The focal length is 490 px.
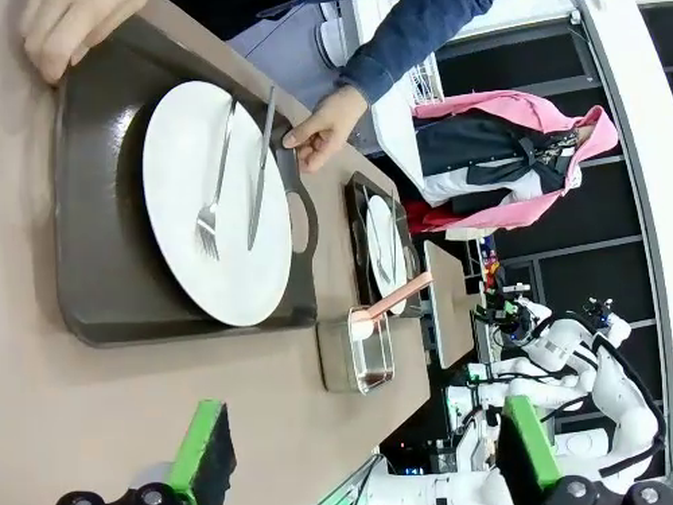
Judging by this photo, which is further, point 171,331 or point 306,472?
point 306,472

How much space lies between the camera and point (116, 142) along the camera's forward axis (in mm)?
380

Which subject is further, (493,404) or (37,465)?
(493,404)

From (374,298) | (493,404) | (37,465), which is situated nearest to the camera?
(37,465)

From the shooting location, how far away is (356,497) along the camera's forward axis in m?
1.015

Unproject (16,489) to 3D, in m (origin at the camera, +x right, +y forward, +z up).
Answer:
(-0.198, 0.229, -0.141)

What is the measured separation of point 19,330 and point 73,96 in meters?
0.188

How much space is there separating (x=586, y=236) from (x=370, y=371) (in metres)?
3.910

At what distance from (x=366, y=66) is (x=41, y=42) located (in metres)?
0.485

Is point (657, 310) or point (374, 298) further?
point (657, 310)

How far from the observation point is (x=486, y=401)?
212.0 centimetres

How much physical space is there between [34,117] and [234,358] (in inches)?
11.81

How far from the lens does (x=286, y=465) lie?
526 mm

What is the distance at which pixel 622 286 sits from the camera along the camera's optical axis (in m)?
3.775

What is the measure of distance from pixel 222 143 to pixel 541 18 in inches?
193.07

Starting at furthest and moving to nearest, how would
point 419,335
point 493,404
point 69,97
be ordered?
point 493,404 > point 419,335 > point 69,97

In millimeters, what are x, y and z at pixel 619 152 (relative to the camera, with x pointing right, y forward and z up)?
(2551, 3855, 932)

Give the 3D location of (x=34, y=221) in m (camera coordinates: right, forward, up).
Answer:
(-0.208, 0.292, 0.023)

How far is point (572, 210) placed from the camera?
13.494 feet

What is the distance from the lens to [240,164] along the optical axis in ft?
1.839

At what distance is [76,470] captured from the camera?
0.275 m

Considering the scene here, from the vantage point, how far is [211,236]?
482 mm

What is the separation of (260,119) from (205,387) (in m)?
0.361
